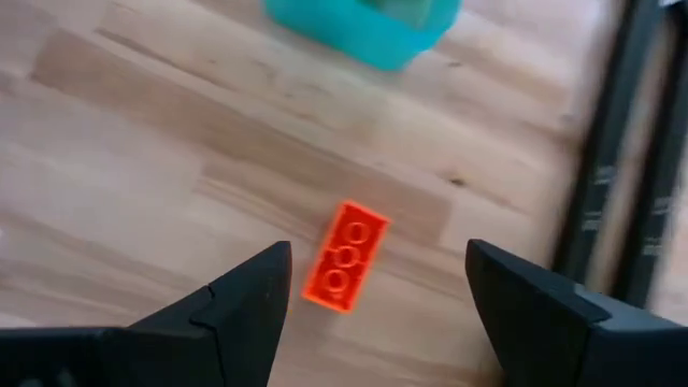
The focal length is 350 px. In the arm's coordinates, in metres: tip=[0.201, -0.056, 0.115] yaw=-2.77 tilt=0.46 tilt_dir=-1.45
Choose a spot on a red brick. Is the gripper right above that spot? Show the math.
Red brick: at (344, 258)
Spot straight below the gripper: (346, 238)
Gap right in the picture ≈ -0.002 m
Gap up in the picture ≈ -0.012 m
Picture right, in the arm's axes = (cos(yaw), sin(yaw)) = (cos(-2.77), sin(-2.77)) = (-0.932, -0.363)
Picture up, in the arm's axes = (-sin(yaw), cos(yaw)) = (0.363, -0.932)
Move = gap right × picture right + gap up × picture up = -0.002 × (-0.932, -0.363) + (-0.012) × (0.363, -0.932) = (-0.002, 0.012) m
Goal = tip + move = (0.201, -0.056) + (-0.002, 0.012) = (0.199, -0.044) m
Length of the move = √((-0.002)² + 0.012²) = 0.012 m
Lined up (within 0.02 m)? 0.012 < 0.02, so yes
